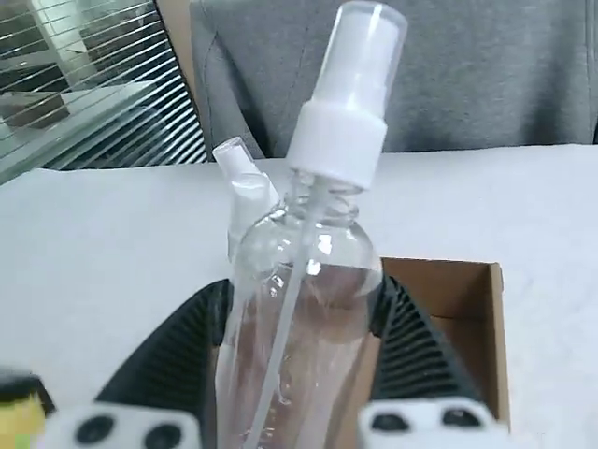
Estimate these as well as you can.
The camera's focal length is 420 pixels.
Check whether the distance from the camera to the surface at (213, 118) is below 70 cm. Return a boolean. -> true
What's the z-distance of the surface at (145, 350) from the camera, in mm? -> Roughly 94 mm from the viewpoint.
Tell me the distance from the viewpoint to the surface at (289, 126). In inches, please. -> The surface at (289, 126) sits about 20.3 in away.
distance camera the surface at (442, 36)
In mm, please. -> I'd say 400 mm.
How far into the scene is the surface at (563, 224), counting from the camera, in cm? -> Approximately 34.9 cm.
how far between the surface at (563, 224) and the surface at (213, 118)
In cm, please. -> Close to 41.3 cm.
